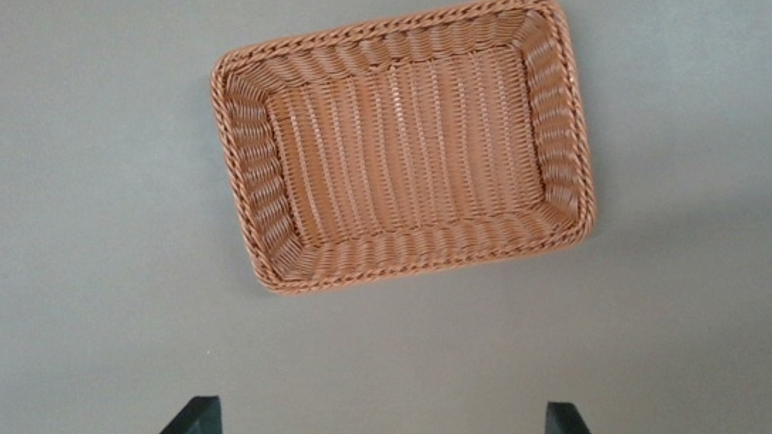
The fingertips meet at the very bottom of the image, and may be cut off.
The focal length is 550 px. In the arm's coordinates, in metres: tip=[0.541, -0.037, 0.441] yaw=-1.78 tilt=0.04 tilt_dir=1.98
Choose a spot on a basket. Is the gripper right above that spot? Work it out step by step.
Basket: pixel (409, 143)
Spot straight below the gripper: (421, 240)
Offset right in the picture ≈ -0.012 m
Offset up in the picture ≈ 0.101 m
Picture right, in the arm's axes = (cos(yaw), sin(yaw)) = (cos(-1.78), sin(-1.78)) = (-0.208, -0.978)
Picture up, in the arm's axes = (-sin(yaw), cos(yaw)) = (0.978, -0.208)
Move = offset right * picture right + offset up * picture up = -0.012 * (-0.208, -0.978) + 0.101 * (0.978, -0.208) = (0.101, -0.009) m
New position = tip + move = (0.541, -0.037) + (0.101, -0.009) = (0.642, -0.046) m
Distance to move = sqrt(0.101^2 + (-0.009)^2) = 0.101 m
Lined up (within 0.02 m)? 0.101 >= 0.02, so no
